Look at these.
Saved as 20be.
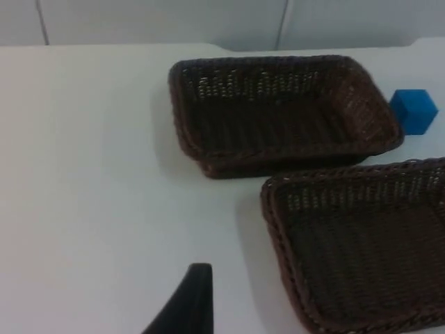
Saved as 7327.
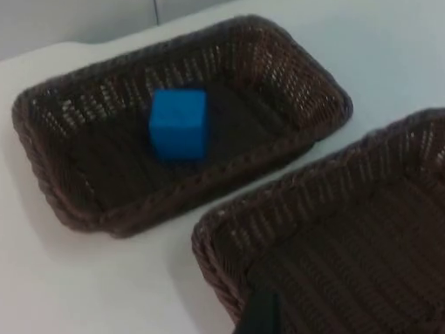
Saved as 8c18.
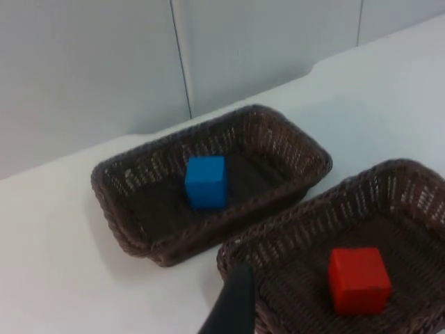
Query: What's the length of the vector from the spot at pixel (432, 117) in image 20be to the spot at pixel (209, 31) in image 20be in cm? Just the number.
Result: 38.7
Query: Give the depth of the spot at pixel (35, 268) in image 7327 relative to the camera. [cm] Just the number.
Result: 48.5
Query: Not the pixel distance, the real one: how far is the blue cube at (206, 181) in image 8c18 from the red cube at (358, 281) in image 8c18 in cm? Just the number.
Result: 22.0
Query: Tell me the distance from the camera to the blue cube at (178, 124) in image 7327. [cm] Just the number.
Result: 49.8
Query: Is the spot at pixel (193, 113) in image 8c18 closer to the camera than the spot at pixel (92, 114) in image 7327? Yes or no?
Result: no
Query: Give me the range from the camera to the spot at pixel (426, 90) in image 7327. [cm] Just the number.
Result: 62.6
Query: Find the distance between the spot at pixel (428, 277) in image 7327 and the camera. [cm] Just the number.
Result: 45.6
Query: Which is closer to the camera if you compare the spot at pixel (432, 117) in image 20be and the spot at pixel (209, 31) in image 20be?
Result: spot at pixel (432, 117) in image 20be
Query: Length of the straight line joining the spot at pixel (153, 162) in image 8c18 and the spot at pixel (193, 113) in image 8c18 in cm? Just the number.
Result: 22.6
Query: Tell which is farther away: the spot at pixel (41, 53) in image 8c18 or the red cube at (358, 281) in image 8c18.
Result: spot at pixel (41, 53) in image 8c18
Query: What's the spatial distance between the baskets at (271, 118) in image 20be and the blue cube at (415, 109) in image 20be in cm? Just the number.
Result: 20.7
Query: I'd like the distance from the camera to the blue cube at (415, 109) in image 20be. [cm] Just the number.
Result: 62.1
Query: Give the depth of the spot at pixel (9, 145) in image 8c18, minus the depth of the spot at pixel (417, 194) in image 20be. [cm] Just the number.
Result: 12.7
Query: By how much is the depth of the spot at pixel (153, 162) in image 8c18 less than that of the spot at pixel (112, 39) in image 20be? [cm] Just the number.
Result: 9.8
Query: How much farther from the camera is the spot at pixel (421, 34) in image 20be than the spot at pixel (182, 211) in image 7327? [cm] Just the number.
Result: 34.7
